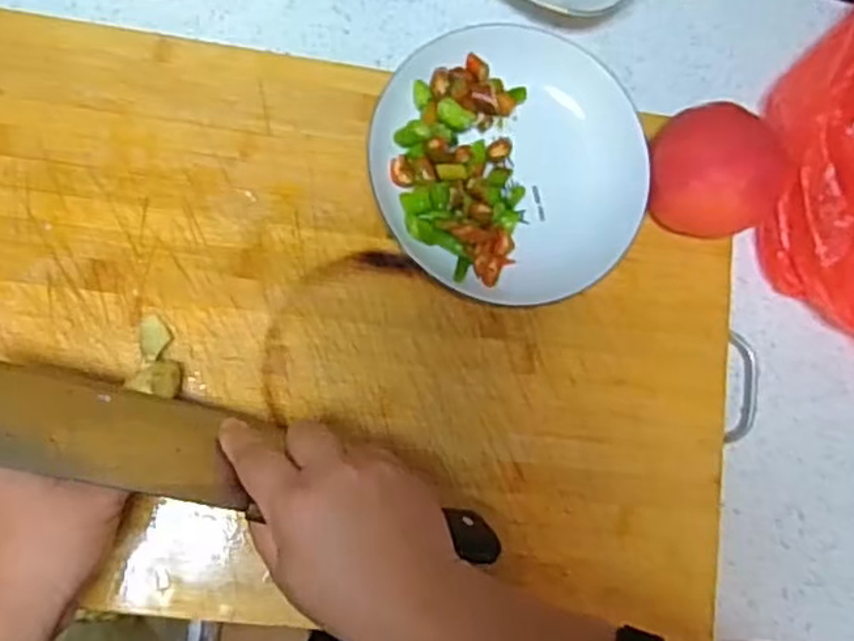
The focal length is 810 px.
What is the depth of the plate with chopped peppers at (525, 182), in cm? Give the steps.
Endpoints: (366, 161), (650, 161)
Physical size ≈ 17.9 cm
Size in the image = 650 - 366 = 284 px
Distance from the camera = focal length · physical size / size in the image = 810 · 17.9 / 284 = 51.1 cm
